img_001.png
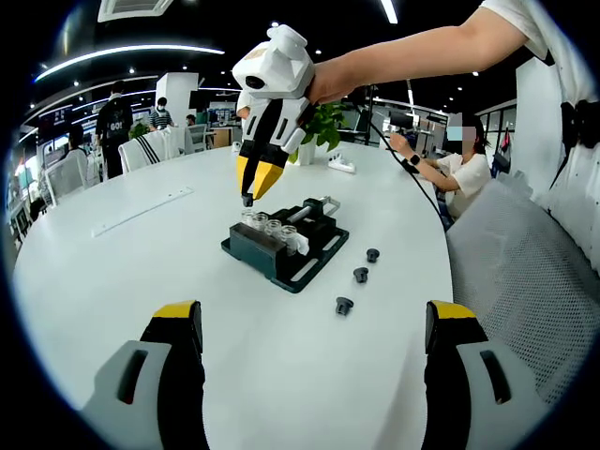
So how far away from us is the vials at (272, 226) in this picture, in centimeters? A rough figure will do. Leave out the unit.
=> 23
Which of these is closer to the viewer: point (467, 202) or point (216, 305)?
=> point (216, 305)
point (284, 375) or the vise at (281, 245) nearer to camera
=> point (284, 375)
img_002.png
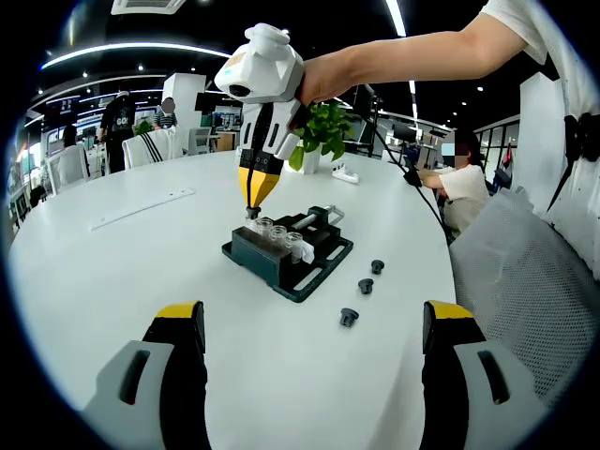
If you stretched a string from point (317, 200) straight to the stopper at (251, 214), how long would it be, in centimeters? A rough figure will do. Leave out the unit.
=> 27
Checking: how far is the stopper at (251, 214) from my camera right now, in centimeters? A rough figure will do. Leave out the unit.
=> 24
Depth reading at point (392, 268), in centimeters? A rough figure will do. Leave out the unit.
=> 26
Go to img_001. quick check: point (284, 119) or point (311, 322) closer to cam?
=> point (311, 322)
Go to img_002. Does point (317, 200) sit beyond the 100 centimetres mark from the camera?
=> Nope
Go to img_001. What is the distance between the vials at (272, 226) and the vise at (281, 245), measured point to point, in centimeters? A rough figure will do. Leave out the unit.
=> 3
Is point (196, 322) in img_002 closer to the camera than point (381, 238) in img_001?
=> Yep
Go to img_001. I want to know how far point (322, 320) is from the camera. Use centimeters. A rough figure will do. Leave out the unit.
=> 18
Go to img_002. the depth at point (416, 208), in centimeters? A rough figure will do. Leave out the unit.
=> 54
